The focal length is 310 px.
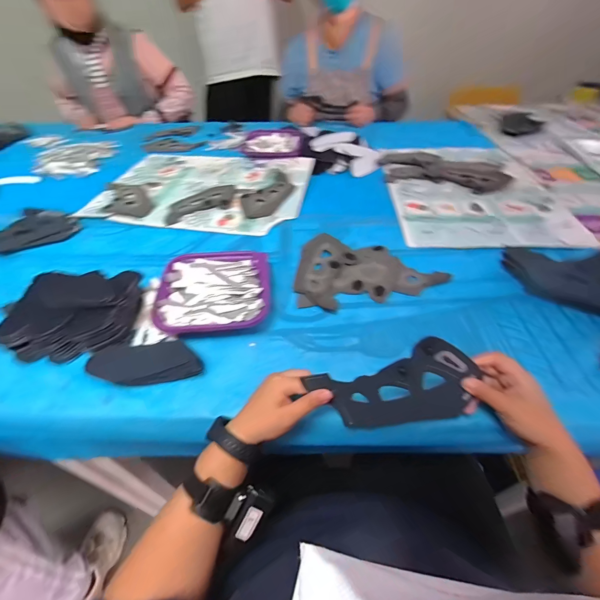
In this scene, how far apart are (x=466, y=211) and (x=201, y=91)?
1694 mm

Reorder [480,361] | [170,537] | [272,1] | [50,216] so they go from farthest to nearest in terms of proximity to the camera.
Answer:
[272,1], [50,216], [480,361], [170,537]

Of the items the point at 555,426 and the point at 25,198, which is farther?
the point at 25,198

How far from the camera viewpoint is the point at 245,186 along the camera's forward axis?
87.2 cm

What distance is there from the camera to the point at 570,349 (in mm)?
502

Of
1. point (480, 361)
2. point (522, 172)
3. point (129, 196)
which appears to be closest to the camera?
point (480, 361)

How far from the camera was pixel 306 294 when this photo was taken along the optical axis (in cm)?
57.3

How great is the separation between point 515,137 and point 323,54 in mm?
890

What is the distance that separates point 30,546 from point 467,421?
0.857m

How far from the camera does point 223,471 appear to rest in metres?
0.344

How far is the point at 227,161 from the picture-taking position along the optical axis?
100.5cm

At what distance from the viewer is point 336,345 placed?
1.629 feet

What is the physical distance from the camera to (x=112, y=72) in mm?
1306

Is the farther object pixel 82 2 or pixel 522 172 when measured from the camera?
pixel 82 2

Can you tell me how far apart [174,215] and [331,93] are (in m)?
1.057

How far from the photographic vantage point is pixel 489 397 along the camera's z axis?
37.3 centimetres

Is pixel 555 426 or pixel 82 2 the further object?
pixel 82 2

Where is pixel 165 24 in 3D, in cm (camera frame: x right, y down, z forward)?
(-69.7, -143.0, 162.9)

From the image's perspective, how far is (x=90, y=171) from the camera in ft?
3.266

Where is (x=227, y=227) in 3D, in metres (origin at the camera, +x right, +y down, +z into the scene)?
(-0.167, -0.167, 0.723)

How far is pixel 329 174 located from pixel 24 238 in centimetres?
78.2

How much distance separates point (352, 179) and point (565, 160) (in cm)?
85.3

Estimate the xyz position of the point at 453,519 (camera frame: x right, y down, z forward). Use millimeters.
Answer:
(213, 306, 436)
